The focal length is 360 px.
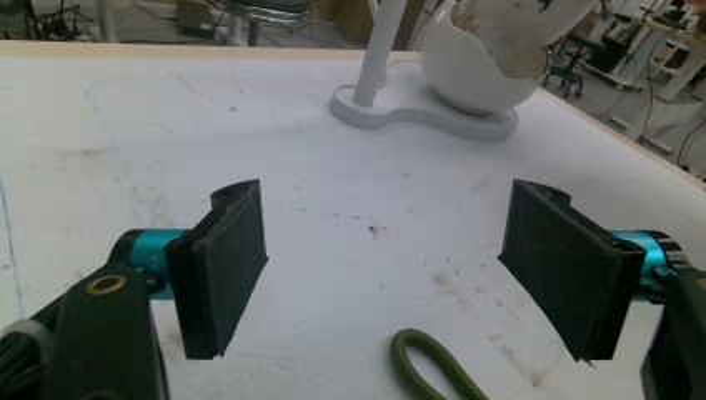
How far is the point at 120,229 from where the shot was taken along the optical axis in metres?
0.176

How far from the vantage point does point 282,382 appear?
0.475 feet

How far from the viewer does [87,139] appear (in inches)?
8.54

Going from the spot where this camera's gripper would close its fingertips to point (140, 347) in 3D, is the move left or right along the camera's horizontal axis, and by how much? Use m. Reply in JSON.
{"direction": "left", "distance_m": 0.041}

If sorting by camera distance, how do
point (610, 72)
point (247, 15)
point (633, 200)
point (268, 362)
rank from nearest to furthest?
point (268, 362)
point (633, 200)
point (247, 15)
point (610, 72)

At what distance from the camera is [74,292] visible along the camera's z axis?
0.061m

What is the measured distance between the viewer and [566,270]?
82mm

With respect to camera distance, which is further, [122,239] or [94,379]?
[122,239]

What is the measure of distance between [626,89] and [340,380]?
4.936 metres

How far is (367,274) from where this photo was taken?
19.9 centimetres

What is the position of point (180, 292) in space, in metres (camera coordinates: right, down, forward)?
(-0.034, 0.019, 0.072)

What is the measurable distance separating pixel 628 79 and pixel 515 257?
15.683ft

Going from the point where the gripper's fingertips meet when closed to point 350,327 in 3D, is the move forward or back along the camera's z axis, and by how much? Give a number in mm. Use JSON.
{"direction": "forward", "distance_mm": 60}

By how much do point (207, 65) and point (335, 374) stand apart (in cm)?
29.5

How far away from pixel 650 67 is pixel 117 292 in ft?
15.911

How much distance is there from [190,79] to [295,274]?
214mm

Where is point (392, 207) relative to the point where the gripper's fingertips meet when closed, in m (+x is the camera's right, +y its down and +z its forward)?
(0.017, -0.001, 0.139)

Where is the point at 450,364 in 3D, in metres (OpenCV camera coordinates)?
(0.046, 0.077, 0.166)

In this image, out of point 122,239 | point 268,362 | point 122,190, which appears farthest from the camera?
point 122,190

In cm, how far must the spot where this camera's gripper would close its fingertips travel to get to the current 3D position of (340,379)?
8.2

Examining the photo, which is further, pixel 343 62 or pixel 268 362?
pixel 343 62

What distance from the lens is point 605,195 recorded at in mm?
376

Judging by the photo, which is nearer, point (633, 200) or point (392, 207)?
point (392, 207)

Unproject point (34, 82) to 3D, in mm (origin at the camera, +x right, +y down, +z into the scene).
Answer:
(-217, -79, 244)

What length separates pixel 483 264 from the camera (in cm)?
23.4

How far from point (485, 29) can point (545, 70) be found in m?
0.094

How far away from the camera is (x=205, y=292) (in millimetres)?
72
